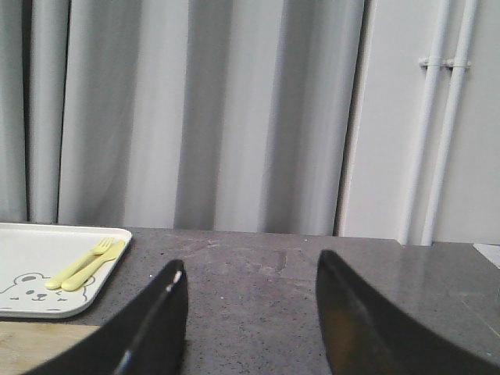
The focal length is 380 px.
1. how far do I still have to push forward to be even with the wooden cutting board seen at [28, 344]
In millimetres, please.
202 millimetres
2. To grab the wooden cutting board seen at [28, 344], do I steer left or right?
left
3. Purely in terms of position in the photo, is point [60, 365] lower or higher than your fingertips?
lower
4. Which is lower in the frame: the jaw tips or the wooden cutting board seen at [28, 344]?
the wooden cutting board seen at [28, 344]
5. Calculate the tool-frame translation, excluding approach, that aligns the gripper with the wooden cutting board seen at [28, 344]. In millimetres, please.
left by 221 millimetres, down by 217 millimetres
